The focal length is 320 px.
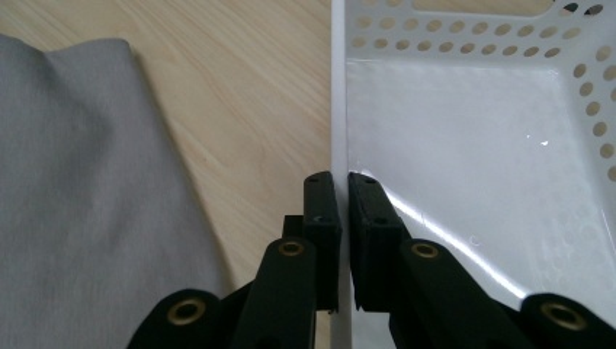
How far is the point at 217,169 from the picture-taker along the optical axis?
0.185 metres

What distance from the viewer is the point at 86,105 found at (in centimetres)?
18.0

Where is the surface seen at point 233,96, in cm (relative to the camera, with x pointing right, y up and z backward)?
(-4.8, 5.0, -20.3)

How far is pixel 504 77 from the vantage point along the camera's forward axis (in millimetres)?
214

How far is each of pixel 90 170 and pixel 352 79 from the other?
0.163 m

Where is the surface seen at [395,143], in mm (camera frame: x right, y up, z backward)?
(55, 19, -195)

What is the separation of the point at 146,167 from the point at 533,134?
235 millimetres

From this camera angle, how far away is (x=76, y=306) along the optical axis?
13.4cm

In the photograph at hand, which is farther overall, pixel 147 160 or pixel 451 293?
pixel 147 160

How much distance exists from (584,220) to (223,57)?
9.63 inches

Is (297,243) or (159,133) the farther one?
(159,133)

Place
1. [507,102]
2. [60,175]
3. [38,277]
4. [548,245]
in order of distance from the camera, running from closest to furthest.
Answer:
[38,277]
[60,175]
[548,245]
[507,102]

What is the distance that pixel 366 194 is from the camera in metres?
0.087

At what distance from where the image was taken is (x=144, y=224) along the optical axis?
15.7 cm

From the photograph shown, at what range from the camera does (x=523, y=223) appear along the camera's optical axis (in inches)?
7.08

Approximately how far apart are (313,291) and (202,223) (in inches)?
4.85

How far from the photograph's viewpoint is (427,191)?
0.185 metres

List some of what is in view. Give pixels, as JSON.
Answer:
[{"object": "basket wall", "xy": [339, 95]}]
